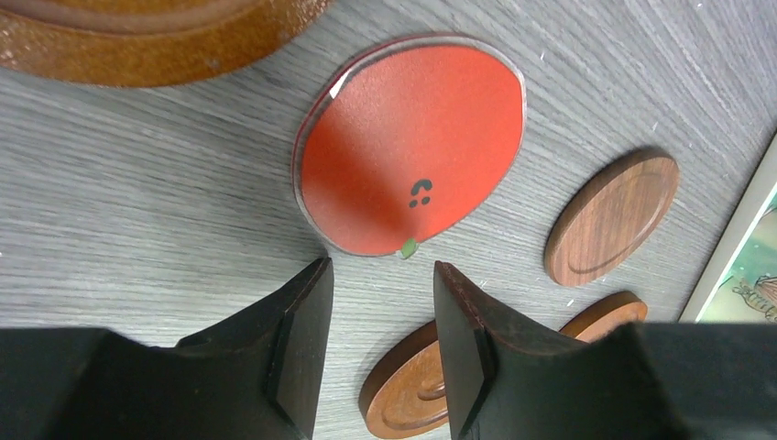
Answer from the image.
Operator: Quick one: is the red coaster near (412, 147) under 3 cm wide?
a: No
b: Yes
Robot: a
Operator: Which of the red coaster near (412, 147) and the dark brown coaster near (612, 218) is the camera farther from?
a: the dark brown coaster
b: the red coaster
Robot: a
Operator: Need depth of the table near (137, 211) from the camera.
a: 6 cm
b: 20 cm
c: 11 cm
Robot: c
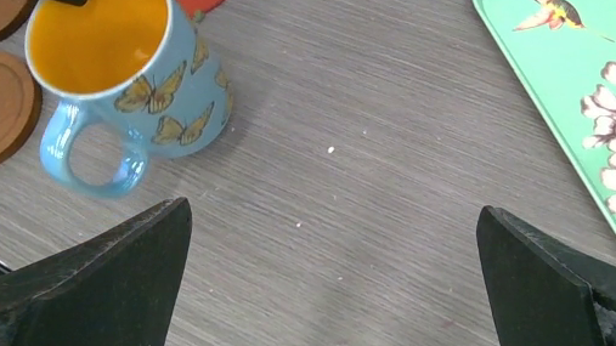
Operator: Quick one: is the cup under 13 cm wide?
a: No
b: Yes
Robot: b
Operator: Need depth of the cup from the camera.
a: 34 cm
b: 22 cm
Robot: a
